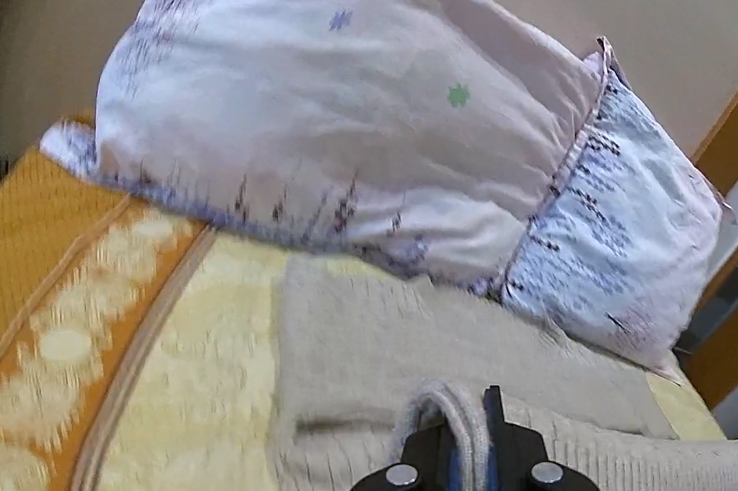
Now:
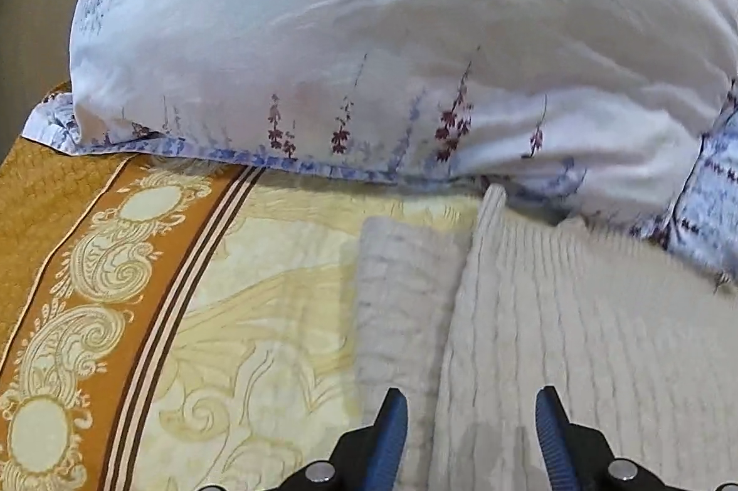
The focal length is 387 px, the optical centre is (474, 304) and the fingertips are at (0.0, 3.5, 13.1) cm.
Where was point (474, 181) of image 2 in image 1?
[356, 248]
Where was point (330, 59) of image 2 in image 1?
[281, 160]
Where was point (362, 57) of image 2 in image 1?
[298, 161]
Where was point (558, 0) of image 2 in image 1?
[412, 132]
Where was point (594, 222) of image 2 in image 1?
[438, 279]
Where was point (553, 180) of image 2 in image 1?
[407, 249]
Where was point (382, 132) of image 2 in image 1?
[303, 210]
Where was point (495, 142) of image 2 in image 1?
[370, 222]
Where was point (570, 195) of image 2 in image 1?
[419, 260]
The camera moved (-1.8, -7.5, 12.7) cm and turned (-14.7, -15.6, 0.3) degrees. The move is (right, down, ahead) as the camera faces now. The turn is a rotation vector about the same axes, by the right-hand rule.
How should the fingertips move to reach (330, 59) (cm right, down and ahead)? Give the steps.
Match in image 1: (281, 160)
Lens distortion: too large to triangulate
Estimated depth: about 15.6 cm
Right of the camera: about -7.2 cm
Down from the camera: about -12.4 cm
Offset = (right, down, depth) - fingertips = (-7.2, -12.4, 15.6) - (0.0, 3.5, 13.1) = (-7.2, -15.9, 2.5) cm
Between the fingers? no
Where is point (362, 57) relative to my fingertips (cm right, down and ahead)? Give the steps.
Match in image 1: (298, 161)
Lens distortion: too large to triangulate
Estimated depth: about 16.1 cm
Right of the camera: about -5.7 cm
Down from the camera: about -12.5 cm
Offset = (right, down, depth) - fingertips = (-5.7, -12.5, 16.1) - (0.0, 3.5, 13.1) = (-5.7, -16.0, 3.0) cm
Between the fingers? no
